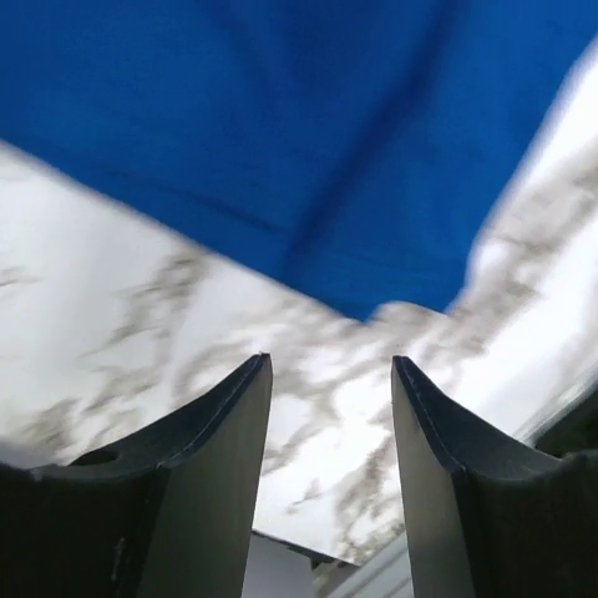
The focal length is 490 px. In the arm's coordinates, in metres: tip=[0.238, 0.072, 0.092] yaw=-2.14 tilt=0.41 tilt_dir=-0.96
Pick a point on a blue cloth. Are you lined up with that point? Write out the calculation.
Blue cloth: at (336, 143)
Where the gripper would land: (309, 265)
Offset right in the picture ~ 0.013 m
Offset up in the picture ~ 0.052 m
Picture right, in the arm's axes = (cos(yaw), sin(yaw)) = (cos(-2.14), sin(-2.14)) = (-0.539, -0.842)
Picture up, in the arm's axes = (-sin(yaw), cos(yaw)) = (0.842, -0.539)
Move = offset right * picture right + offset up * picture up = 0.013 * (-0.539, -0.842) + 0.052 * (0.842, -0.539) = (0.037, -0.039) m
Target = tip + move = (0.238, 0.072) + (0.037, -0.039) = (0.275, 0.033) m
Length of the move = sqrt(0.037**2 + (-0.039)**2) = 0.054 m
Lined up (within 0.02 m)? 0.054 >= 0.02, so no
